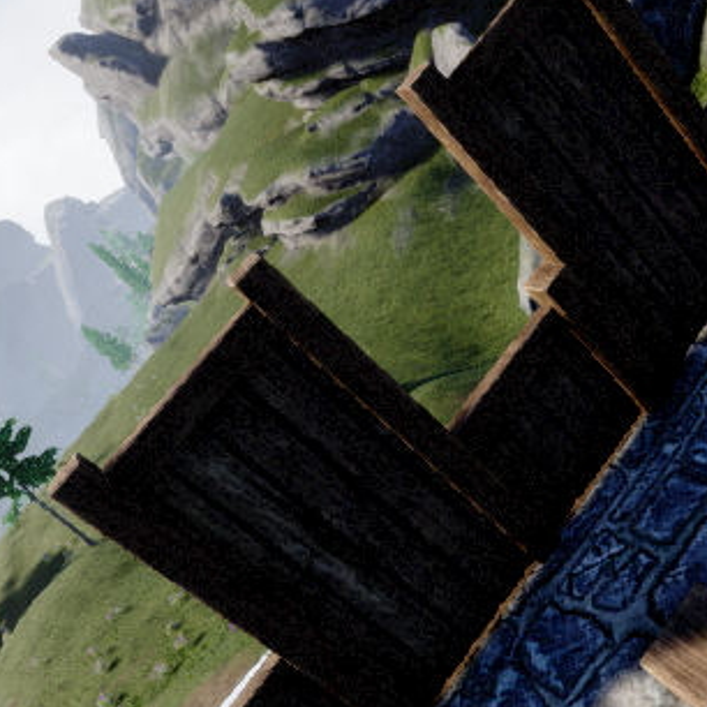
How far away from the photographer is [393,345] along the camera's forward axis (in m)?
39.6

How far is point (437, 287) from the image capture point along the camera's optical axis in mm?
40898

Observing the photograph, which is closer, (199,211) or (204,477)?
(204,477)

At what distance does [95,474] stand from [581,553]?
2.22m

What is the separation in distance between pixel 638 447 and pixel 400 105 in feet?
155

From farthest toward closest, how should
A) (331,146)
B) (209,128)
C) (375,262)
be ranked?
1. (209,128)
2. (331,146)
3. (375,262)

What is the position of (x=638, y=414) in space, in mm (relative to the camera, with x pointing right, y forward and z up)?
(1428, 3857, -282)

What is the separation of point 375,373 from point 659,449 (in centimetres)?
150

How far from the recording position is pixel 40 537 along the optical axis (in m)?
53.7

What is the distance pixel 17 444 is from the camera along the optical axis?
38505mm

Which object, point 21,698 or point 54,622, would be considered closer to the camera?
point 21,698

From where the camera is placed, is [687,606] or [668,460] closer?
[687,606]

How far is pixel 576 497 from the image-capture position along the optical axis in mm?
3806

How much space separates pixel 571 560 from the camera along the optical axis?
3.62 meters

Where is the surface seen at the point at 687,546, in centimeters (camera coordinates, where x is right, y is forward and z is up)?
(138, 326, -78)

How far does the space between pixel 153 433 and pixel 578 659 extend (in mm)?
1998

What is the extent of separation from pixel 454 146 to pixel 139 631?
31665 mm

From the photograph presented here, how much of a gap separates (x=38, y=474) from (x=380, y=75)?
33.2 m

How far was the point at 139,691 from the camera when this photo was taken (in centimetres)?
2702

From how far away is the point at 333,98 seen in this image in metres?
50.4

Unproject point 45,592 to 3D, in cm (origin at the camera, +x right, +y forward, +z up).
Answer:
(-1712, 4190, -1292)

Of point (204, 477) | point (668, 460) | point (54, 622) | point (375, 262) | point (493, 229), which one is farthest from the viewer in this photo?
point (375, 262)

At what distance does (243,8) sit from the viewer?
48.9 m
